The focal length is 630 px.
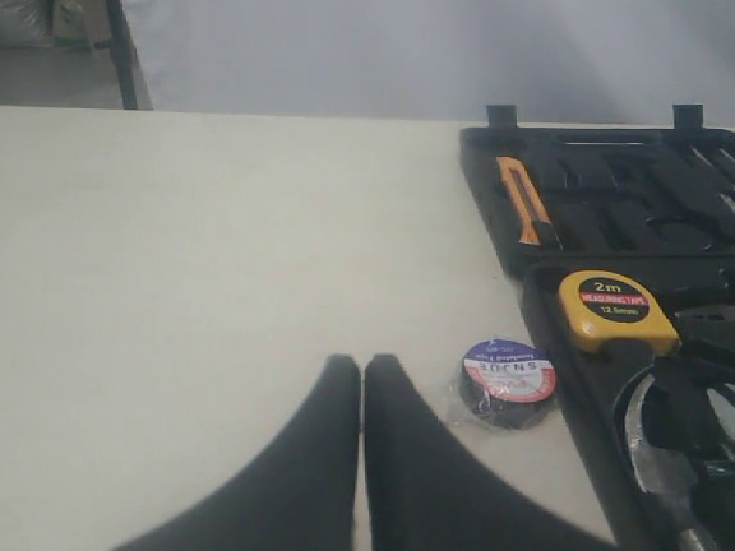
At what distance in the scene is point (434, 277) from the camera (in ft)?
1.415

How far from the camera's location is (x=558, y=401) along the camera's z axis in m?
0.354

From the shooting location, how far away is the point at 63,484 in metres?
0.332

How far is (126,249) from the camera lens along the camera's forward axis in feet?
1.481

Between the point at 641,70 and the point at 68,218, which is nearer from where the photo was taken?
the point at 68,218

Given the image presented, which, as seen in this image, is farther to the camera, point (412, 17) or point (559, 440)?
point (412, 17)

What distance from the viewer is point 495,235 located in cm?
44.8

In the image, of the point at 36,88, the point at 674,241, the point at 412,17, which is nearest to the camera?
the point at 674,241

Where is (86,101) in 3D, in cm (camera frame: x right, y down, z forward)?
(-99.5, -61.7, 221.0)

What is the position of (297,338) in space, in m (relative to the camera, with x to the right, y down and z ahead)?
(-0.043, 0.039, 0.393)

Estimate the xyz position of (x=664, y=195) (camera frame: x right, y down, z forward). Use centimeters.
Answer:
(22.5, -6.1, 47.7)

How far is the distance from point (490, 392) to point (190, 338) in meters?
0.185

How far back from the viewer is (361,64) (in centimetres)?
71.0

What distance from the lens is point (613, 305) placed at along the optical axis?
14.23 inches

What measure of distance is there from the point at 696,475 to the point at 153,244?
364 mm

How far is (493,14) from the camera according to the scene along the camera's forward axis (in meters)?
0.667

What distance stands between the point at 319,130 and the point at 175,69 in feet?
0.849

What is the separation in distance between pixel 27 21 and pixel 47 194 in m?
2.475

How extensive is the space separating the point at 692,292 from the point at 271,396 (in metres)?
0.261

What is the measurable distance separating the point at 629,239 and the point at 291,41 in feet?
1.463

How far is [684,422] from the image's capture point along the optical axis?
0.305 meters

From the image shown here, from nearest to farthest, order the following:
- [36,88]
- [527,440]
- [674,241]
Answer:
1. [527,440]
2. [674,241]
3. [36,88]
